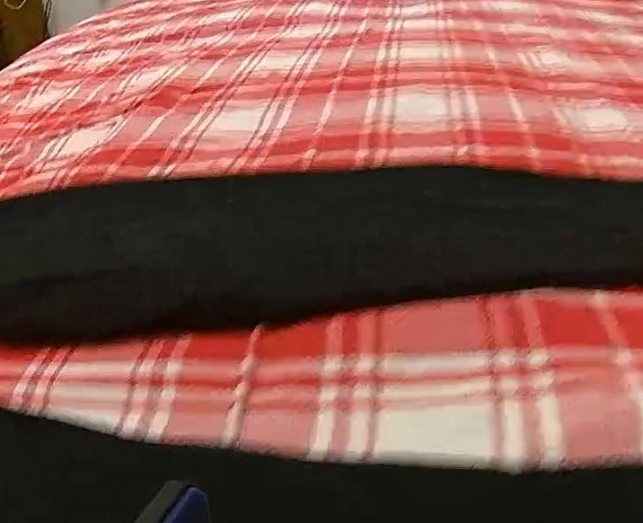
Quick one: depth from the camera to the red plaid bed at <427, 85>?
Around 488 millimetres.
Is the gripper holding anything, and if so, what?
No, the gripper does not appear to be holding anything.
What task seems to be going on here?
Possibly handling or folding dark clothing
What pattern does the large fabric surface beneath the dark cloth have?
It has a plaid pattern of red, pink and white.
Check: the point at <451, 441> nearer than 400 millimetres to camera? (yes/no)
yes
